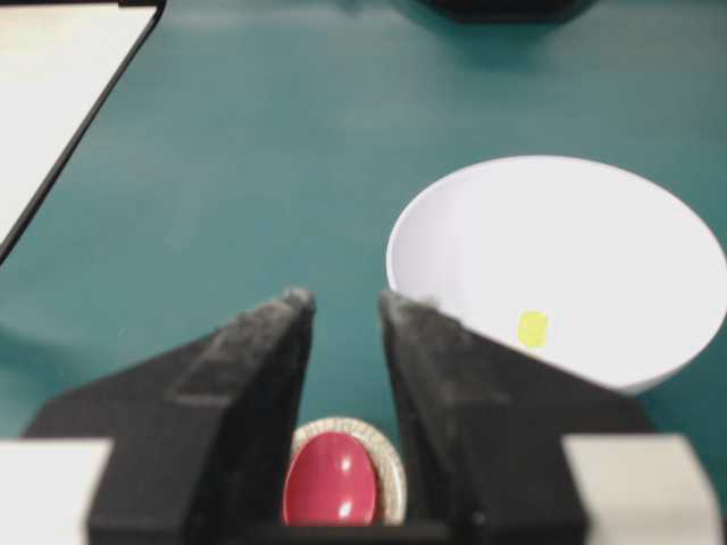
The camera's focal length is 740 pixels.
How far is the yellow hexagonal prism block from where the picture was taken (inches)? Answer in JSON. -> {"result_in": 14.1}
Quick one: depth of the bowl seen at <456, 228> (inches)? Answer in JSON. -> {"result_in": 15.5}
